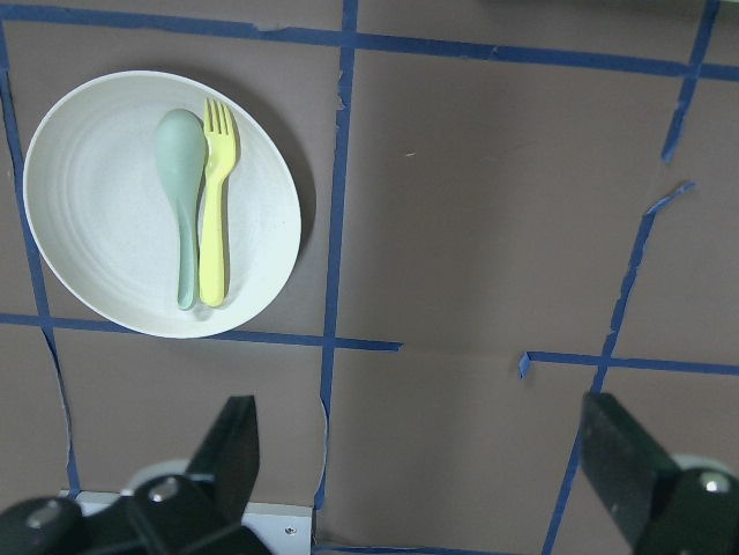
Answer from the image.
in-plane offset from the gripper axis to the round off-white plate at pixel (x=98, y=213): left: 23 cm; up: 3 cm
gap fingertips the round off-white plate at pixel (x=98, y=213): 35 cm
